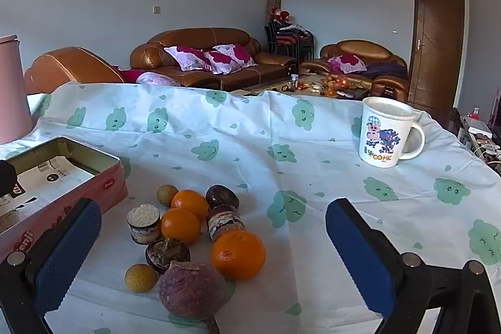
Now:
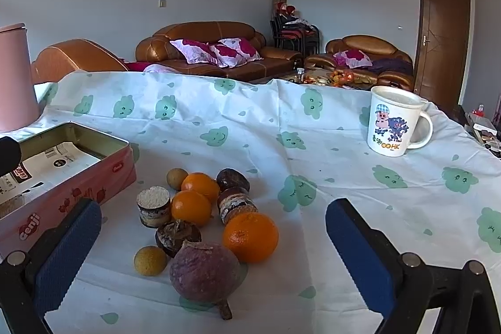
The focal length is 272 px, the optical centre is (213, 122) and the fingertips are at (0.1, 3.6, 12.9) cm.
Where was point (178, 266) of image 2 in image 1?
[166, 285]
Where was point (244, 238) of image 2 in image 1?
[231, 257]
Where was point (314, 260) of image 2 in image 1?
[302, 276]
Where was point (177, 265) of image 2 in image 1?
[165, 284]
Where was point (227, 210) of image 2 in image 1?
[215, 228]
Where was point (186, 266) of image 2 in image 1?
[174, 286]
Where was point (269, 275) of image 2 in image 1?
[257, 292]
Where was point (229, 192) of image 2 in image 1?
[217, 210]
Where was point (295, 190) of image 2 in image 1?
[284, 206]
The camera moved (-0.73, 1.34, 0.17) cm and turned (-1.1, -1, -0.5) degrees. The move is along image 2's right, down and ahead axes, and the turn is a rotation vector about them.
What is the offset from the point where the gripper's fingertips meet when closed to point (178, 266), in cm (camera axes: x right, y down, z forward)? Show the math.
Match in image 1: (166, 285)
Lens distortion: too large to triangulate
Estimated depth ~ 16.2 cm
Right of the camera ~ -2.3 cm
Down from the camera ~ 9.6 cm
Offset = (right, down, depth) - fingertips = (-2.3, 9.6, 16.2) - (0.1, 3.6, 12.9) = (-2.4, 6.0, 3.3) cm
Would closing now pinch that exact spot? no
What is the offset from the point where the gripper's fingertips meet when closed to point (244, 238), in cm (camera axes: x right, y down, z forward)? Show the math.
Match in image 1: (231, 257)
Lens distortion: too large to triangulate
Estimated depth ~ 20.2 cm
Right of the camera ~ 2.5 cm
Down from the camera ~ 9.3 cm
Offset = (right, down, depth) - fingertips = (2.5, 9.3, 20.2) - (0.1, 3.6, 12.9) = (2.4, 5.7, 7.3) cm
Would closing now pinch that exact spot? no
